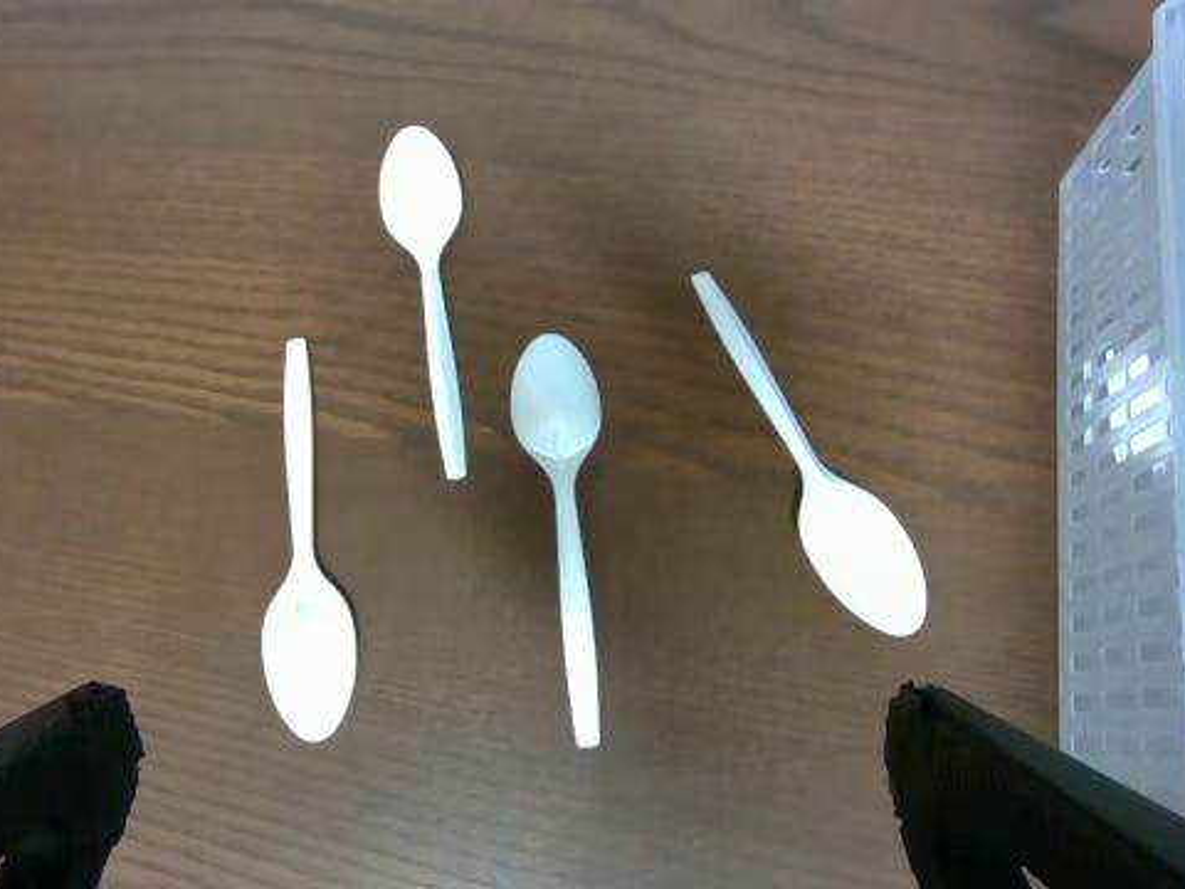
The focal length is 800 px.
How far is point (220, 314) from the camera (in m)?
0.371
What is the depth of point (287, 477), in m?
0.341
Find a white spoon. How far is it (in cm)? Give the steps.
Position in the image: (307, 630)
Edges: (309, 369), (309, 742)
Size in pixels = 742 - 369 = 373 px
True size: about 15.6 cm
Depth = focal length * true size / size in pixels = 800 * 15.6 / 373 = 33.5 cm
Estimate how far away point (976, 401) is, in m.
0.323
